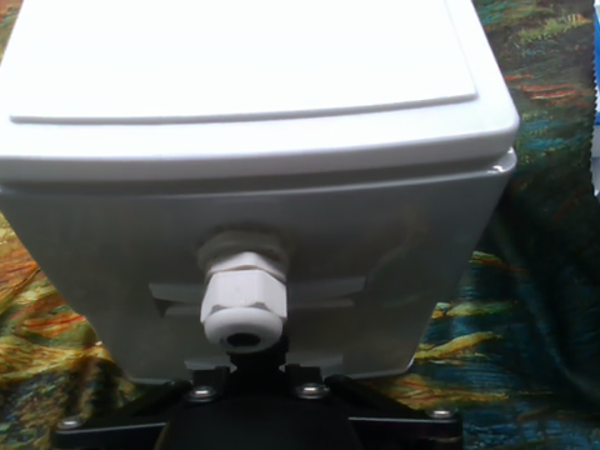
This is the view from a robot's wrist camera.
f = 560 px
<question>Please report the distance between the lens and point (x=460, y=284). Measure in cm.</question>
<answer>Approx. 39.0 centimeters.</answer>
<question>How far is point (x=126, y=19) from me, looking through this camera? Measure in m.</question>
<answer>Approx. 0.195 meters.</answer>
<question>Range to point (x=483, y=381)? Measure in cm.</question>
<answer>Approx. 34.2 centimeters.</answer>
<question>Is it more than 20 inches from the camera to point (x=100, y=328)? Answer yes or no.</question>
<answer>No.</answer>
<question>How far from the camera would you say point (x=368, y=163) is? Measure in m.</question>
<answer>Approx. 0.174 meters.</answer>
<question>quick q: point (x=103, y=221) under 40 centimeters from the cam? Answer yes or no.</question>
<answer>Yes.</answer>
